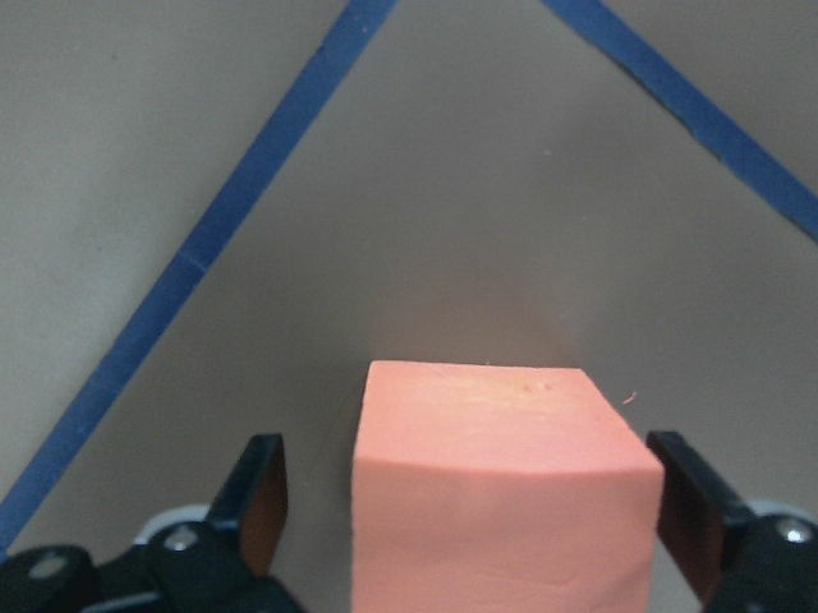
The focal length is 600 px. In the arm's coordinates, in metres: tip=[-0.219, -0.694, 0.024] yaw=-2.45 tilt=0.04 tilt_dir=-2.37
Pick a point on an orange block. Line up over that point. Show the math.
Orange block: at (506, 492)
Spot straight below the gripper: (462, 449)
Gap right in the picture ≈ 0.006 m
Gap up in the picture ≈ 0.008 m, ignoring height (the point only appears below the landing spot because of the viewpoint)
Picture right, in the arm's axes = (cos(yaw), sin(yaw)) = (cos(-2.45), sin(-2.45)) = (-0.770, -0.638)
Picture up, in the arm's axes = (-sin(yaw), cos(yaw)) = (0.638, -0.770)
Move = gap right × picture right + gap up × picture up = 0.006 × (-0.770, -0.638) + 0.008 × (0.638, -0.770) = (0.000, -0.010) m
Goal = tip + move = (-0.219, -0.694) + (0.000, -0.010) = (-0.219, -0.704) m
Distance to move = √(0.000² + (-0.010)²) = 0.010 m
Already lined up (within 0.02 m)? 0.010 < 0.02, so yes
